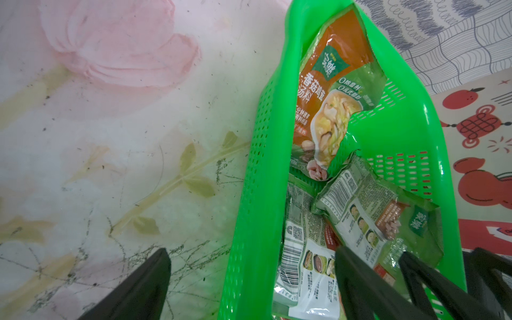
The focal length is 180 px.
Q1. Which way does the green basket at 397,132 travel if it's shoved outward, away from the photo's middle, left or right? Answer in JSON.
A1. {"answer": "right"}

Q2. Reading the photo right to left like a line of Arabic text, do you come to the green basket at 397,132 after or before the photo's centre? Answer in JSON.
A2. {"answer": "before"}

